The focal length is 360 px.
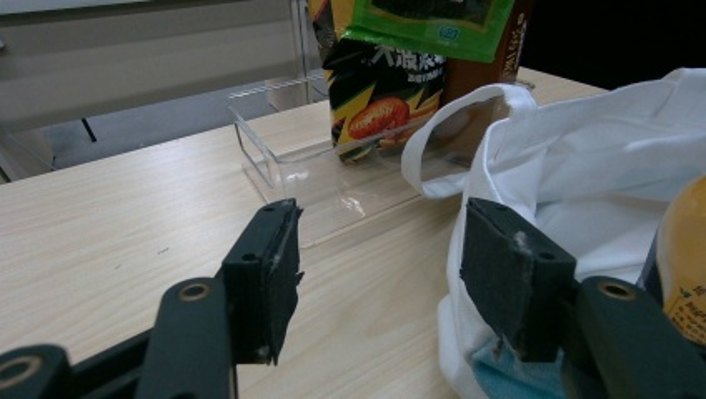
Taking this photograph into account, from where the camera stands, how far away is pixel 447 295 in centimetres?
24.9

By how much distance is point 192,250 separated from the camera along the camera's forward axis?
0.289 m

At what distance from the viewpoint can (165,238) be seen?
30.2 centimetres

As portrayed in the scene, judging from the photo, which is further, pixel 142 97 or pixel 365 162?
pixel 142 97

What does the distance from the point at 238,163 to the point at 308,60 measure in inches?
55.43

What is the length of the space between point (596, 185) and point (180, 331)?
30.4 centimetres

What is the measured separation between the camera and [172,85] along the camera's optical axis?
144.3 cm

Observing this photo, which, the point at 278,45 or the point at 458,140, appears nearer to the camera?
the point at 458,140

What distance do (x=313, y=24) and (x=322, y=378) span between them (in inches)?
10.86

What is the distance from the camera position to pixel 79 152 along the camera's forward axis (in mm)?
1801

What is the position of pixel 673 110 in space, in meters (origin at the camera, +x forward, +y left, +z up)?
(0.259, -0.232, 0.064)

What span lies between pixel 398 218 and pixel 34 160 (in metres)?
1.837

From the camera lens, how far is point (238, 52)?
150.7 cm

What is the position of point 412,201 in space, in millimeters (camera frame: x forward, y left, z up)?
(334, -55, -2)

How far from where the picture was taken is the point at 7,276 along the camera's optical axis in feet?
0.890

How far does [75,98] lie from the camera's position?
4.263ft

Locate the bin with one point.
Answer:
(282, 153)
